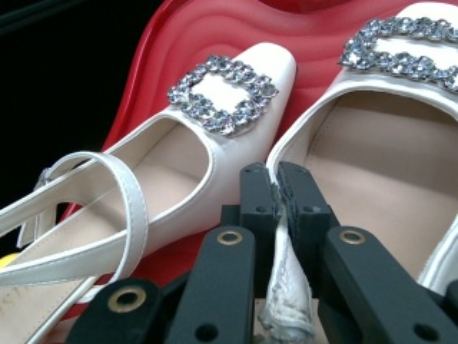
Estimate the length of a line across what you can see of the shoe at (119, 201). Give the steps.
Physical span ~ 5.5 cm
Edges: (86, 152), (153, 249)
Span in pixels = sqrt((153 - 86)**2 + (249 - 152)**2) = 118 px
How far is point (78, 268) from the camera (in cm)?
12.2
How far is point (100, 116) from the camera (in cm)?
107.5
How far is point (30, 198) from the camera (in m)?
0.151
